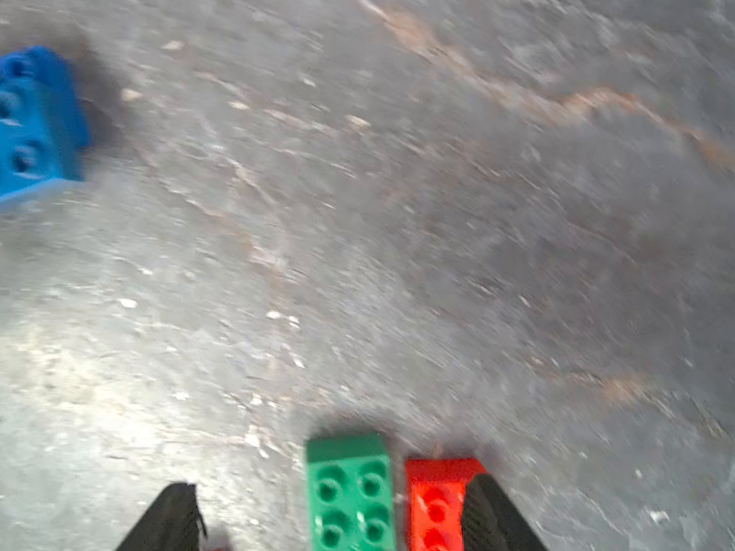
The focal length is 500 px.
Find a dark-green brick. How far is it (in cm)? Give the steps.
Location: (351, 536)
Edges: (313, 539), (396, 533)
Apparent size = sqrt((396 - 313)**2 + (539 - 533)**2) = 83 px
True size ~ 3.1 cm
Distance from the camera = focal length * true size / apparent size = 500 * 3.1 / 83 = 18.7 cm
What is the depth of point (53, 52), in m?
0.193
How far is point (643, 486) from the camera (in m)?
0.214
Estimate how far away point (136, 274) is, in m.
0.198
